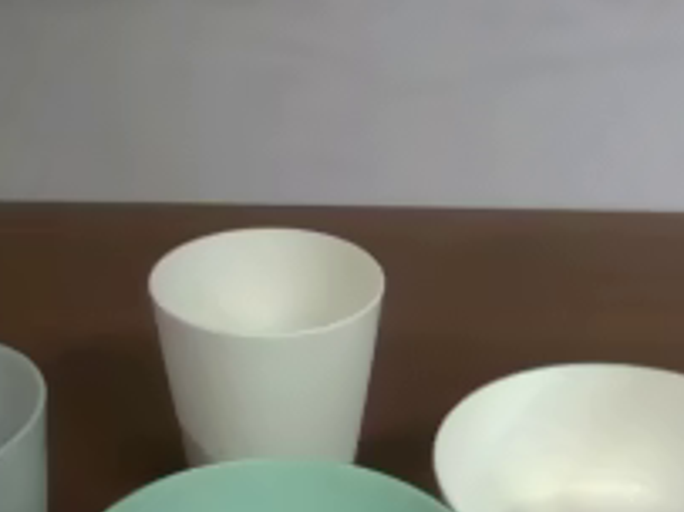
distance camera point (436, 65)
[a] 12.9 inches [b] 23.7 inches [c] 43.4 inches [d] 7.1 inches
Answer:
[b]
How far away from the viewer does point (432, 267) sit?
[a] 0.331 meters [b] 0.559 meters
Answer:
[b]
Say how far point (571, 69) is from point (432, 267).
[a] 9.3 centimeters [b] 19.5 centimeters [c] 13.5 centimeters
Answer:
[c]
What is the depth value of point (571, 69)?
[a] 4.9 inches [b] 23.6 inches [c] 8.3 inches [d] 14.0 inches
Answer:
[b]
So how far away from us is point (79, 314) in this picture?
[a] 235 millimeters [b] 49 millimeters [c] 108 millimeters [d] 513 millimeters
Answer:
[d]
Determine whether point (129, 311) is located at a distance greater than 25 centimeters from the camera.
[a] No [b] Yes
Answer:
[b]
